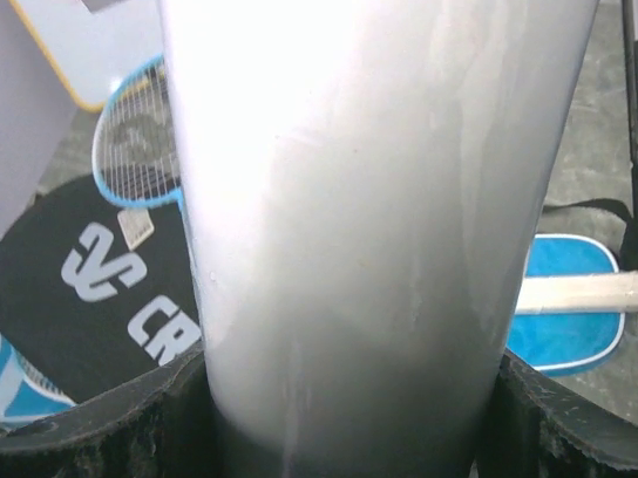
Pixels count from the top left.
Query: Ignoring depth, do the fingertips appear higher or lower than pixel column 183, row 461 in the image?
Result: higher
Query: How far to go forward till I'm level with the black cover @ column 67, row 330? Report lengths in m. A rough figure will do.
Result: 0.18
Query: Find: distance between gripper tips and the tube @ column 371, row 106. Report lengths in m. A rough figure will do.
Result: 0.10
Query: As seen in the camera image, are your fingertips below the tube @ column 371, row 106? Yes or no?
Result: yes
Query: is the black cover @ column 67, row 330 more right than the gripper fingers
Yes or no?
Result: no
